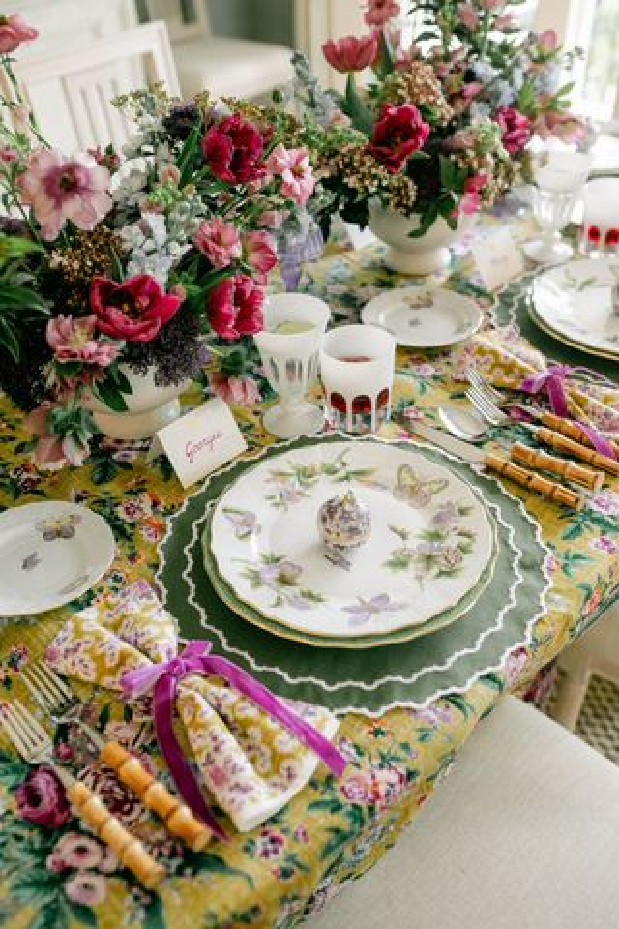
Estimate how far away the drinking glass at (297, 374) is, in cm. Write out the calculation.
Endpoints: (294, 293), (286, 439)
True size ≈ 18.7 cm
Size in pixels = √((294 − 286)² + (439 − 293)²) = 146 px
Focal length ≈ 790 px
Depth = focal length × true size ÷ size in pixels = 790 × 18.7 ÷ 146 = 101.2 cm
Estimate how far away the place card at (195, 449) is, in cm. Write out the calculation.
Endpoints: (167, 460), (236, 420)
True size ≈ 9.5 cm
Size in pixels = √((236 − 167)² + (460 − 420)²) = 80 px
Depth = focal length × true size ÷ size in pixels = 790 × 9.5 ÷ 80 = 93.8 cm
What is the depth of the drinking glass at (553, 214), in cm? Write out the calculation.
Endpoints: (567, 149), (542, 265)
True size ≈ 20.3 cm
Size in pixels = √((567 − 542)² + (265 − 149)²) = 119 px
Depth = focal length × true size ÷ size in pixels = 790 × 20.3 ÷ 119 = 134.8 cm
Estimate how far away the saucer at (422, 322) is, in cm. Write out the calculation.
Endpoints: (360, 314), (483, 322)
True size ≈ 19.2 cm
Size in pixels = √((483 − 360)² + (322 − 314)²) = 123 px
Depth = focal length × true size ÷ size in pixels = 790 × 19.2 ÷ 123 = 123.3 cm
